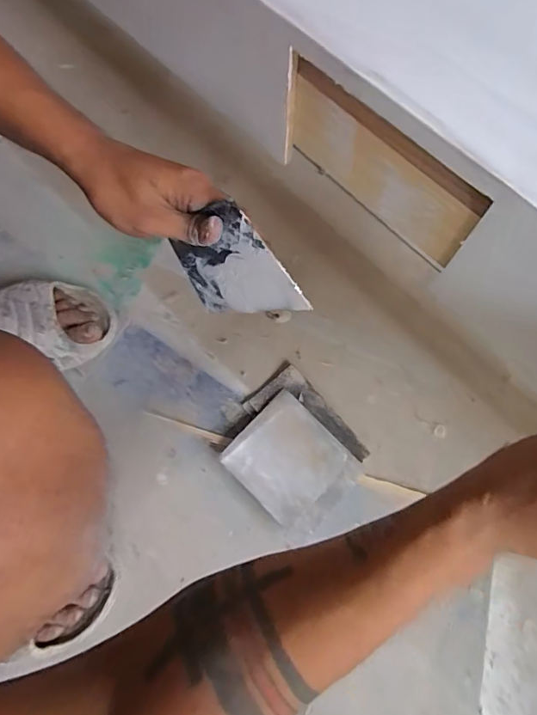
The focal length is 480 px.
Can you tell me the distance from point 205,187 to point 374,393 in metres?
0.342

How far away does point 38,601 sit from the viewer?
19.4 centimetres

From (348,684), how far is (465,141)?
495 mm

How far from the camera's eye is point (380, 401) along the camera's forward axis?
587 mm

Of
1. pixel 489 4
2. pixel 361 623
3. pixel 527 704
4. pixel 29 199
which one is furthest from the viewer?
pixel 29 199

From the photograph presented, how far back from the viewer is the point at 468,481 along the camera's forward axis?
0.970ft

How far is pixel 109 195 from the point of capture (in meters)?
0.353

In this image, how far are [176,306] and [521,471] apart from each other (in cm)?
45.5

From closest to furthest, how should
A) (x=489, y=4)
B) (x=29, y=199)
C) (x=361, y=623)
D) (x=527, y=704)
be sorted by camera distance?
(x=361, y=623) → (x=489, y=4) → (x=527, y=704) → (x=29, y=199)

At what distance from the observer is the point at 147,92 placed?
2.424 feet

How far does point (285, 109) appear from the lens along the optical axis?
15.07 inches

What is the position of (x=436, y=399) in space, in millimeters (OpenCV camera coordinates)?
(207, 49, 587)

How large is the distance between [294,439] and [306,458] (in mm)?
25

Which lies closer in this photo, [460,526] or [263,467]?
[460,526]

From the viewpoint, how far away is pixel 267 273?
14.63 inches

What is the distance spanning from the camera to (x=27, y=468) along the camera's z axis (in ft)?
0.583

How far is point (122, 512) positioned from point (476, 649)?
0.396 m

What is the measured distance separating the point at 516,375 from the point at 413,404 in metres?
0.139

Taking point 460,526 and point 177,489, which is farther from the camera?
point 177,489

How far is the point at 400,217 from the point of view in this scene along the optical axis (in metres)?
0.387

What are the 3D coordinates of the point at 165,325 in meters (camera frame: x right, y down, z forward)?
(-0.130, -0.043, 0.616)

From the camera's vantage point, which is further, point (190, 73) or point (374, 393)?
point (374, 393)

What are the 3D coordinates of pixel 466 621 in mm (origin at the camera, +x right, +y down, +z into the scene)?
(204, 270, 510)
